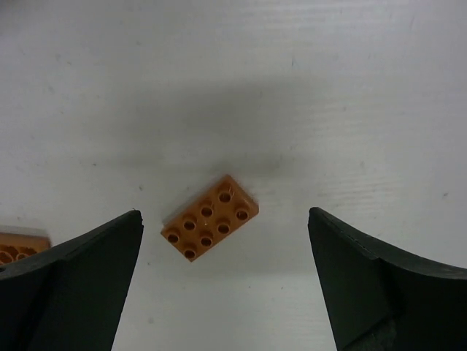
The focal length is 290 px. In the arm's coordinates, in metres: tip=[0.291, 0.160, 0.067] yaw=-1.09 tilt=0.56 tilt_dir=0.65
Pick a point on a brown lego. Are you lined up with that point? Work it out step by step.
Brown lego: at (224, 208)
Where the gripper would land: (232, 190)
Error right in the image ≈ -0.006 m
Error up in the image ≈ -0.012 m
Image right, in the arm's axes = (cos(yaw), sin(yaw)) = (cos(-1.09), sin(-1.09)) = (0.462, -0.887)
Image up, in the arm's axes = (-sin(yaw), cos(yaw)) = (0.887, 0.462)
Move = error right × image right + error up × image up = -0.006 × (0.462, -0.887) + (-0.012) × (0.887, 0.462) = (-0.013, 0.000) m
Goal = tip + move = (0.291, 0.160) + (-0.013, 0.000) = (0.278, 0.160) m
Length of the move = √((-0.013)² + 0.000²) = 0.013 m
Lined up (within 0.02 m)? 0.013 < 0.02, so yes
